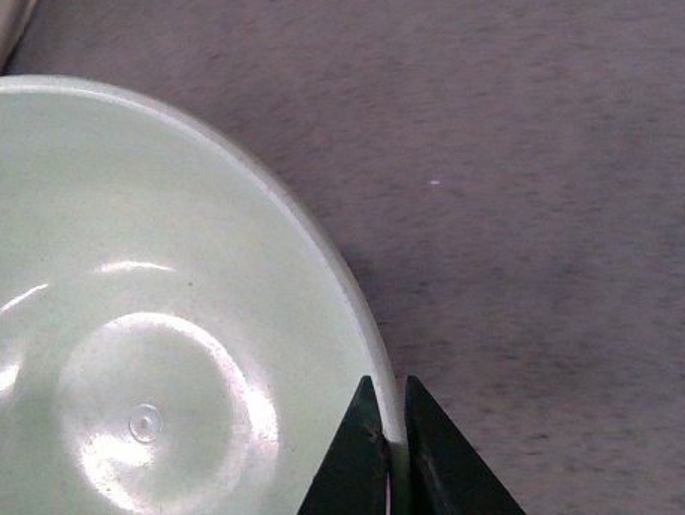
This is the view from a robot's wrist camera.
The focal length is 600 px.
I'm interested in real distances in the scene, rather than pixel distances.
The direct distance between the spot at (299, 24) and the spot at (20, 20) works out to 204 millimeters.
The spot at (216, 319) and the spot at (347, 116) differ in depth, and the closer of them is the spot at (216, 319).
The actual distance between the spot at (20, 210) and the spot at (217, 355) is close to 56 millimeters.
